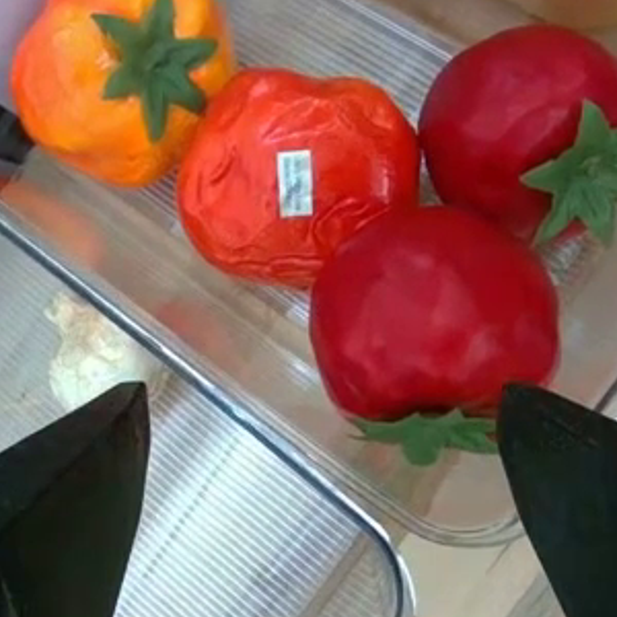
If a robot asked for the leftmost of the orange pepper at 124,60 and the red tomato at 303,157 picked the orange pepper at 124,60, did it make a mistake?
No.
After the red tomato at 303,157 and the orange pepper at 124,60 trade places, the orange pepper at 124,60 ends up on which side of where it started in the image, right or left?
Right.
